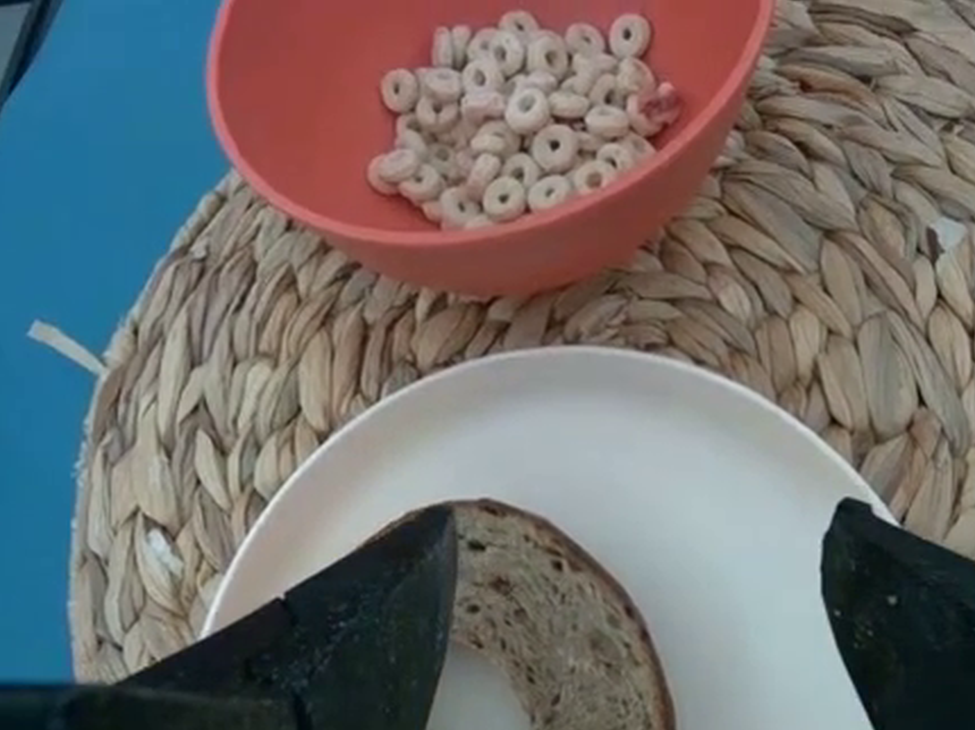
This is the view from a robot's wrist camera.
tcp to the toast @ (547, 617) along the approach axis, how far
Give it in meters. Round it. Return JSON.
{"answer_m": 0.05}

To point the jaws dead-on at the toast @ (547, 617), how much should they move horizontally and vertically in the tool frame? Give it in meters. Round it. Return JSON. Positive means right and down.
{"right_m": -0.01, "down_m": 0.05}

